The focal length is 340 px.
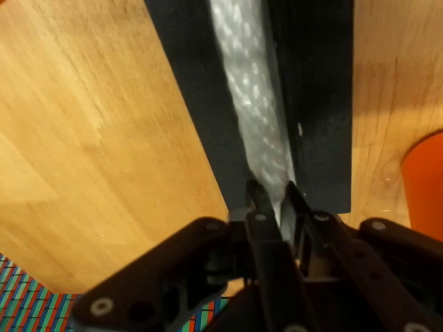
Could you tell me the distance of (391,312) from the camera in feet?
0.243

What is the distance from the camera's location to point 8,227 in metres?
0.357

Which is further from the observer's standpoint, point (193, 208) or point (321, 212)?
point (193, 208)

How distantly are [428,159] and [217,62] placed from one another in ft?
0.500

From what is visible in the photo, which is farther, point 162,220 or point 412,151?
point 162,220

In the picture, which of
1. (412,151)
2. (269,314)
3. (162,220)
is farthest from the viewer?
(162,220)

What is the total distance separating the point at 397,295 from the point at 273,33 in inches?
3.59

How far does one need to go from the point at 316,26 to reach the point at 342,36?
0.010 meters

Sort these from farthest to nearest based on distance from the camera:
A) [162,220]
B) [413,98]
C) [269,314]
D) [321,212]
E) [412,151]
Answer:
[162,220], [412,151], [413,98], [321,212], [269,314]

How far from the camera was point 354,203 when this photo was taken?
0.276 m

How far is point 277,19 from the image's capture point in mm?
116

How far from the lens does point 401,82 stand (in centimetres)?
19.3

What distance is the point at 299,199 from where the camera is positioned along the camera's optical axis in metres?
0.146

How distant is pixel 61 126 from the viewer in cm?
24.2

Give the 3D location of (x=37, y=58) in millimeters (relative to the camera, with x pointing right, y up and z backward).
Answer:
(-111, 65, -202)

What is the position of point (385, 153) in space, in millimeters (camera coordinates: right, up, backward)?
(112, 8, -234)

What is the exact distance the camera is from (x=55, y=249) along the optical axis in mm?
383

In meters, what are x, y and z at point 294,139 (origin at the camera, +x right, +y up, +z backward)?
(0.033, 0.012, -0.155)

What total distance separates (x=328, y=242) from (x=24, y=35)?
0.643 ft

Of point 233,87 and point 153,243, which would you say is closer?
point 233,87

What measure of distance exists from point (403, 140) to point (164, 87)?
15.8 cm

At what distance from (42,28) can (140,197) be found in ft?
0.506

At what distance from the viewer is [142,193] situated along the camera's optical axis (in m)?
0.292
